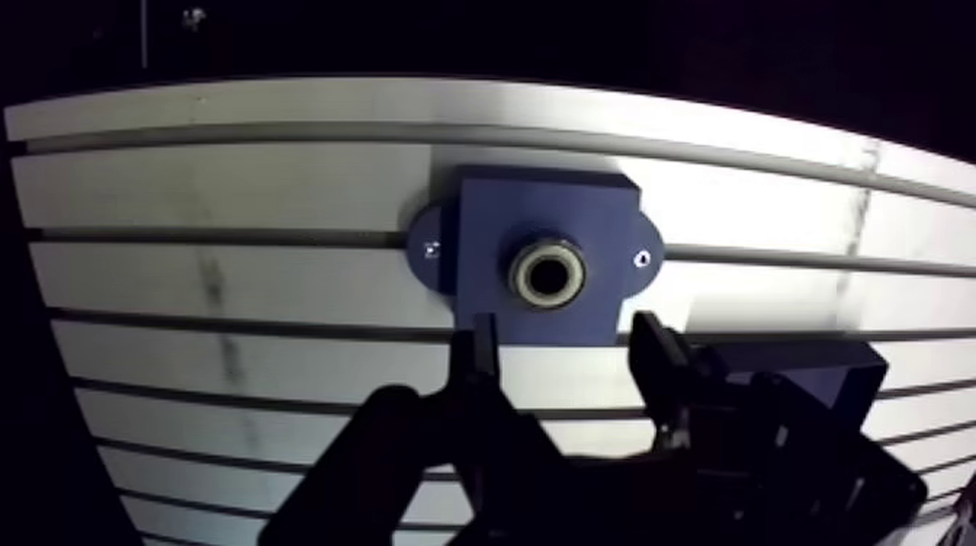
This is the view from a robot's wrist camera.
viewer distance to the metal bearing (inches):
9
